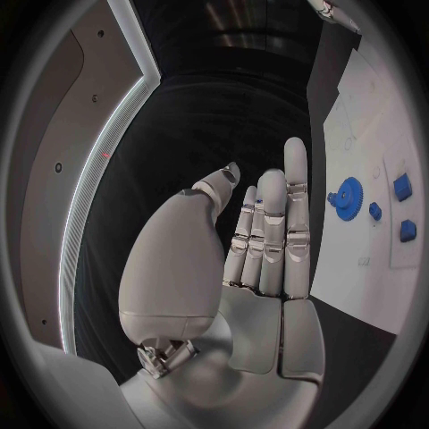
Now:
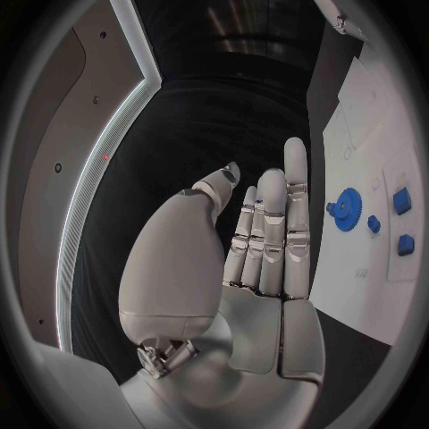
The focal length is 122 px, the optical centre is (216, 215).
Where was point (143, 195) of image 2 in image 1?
[144, 191]
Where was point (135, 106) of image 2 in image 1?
[134, 103]
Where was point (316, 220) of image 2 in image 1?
[318, 211]
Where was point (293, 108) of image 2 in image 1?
[293, 101]
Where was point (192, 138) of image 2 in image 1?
[192, 132]
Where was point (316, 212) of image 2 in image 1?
[318, 202]
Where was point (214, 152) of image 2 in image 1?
[214, 146]
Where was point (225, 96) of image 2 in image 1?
[225, 91]
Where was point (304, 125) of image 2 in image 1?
[304, 118]
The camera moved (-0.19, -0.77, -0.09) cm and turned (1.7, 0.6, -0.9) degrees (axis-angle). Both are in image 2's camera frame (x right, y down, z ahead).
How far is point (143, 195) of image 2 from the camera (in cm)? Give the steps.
Match in image 1: (144, 191)
Lens distortion: too large to triangulate
Depth ≈ 69.1 cm
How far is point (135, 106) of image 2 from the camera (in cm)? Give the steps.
Match in image 1: (134, 103)
Lens distortion: too large to triangulate
Depth ≈ 96.6 cm
